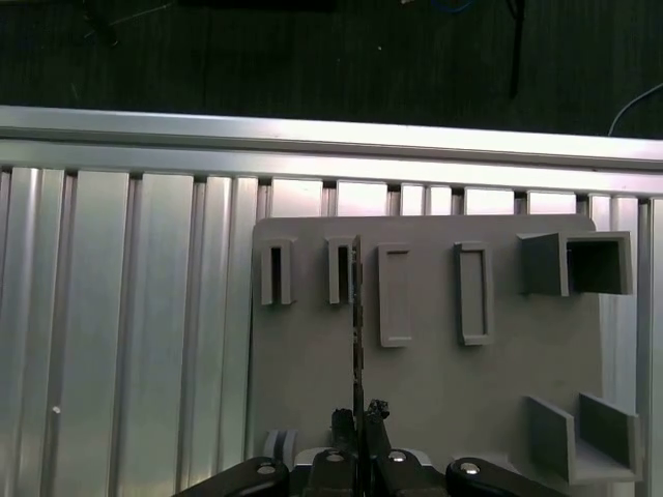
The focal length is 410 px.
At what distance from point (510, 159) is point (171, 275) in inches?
8.74

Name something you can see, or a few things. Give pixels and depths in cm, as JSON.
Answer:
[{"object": "grey holder block", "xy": [435, 374], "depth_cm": 24.1}]

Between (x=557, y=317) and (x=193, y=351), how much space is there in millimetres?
219

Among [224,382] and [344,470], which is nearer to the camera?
[344,470]

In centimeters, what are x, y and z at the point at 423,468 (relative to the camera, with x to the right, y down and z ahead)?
(2.4, 5.5, 10.4)

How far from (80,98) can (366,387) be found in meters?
1.172

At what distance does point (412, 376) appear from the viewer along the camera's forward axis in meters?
0.240

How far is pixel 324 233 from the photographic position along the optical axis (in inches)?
9.49

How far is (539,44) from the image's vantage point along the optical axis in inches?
43.64

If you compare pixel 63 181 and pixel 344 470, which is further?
pixel 63 181

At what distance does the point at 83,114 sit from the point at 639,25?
1451 millimetres

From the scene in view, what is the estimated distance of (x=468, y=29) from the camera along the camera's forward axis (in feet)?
3.597

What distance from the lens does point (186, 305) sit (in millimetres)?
246

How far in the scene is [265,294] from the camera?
0.709 ft

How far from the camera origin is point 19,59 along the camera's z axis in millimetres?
1071

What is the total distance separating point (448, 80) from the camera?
3.560 ft

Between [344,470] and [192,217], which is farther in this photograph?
[192,217]

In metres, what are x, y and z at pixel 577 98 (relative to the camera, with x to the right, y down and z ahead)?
(0.673, -0.422, 1.104)
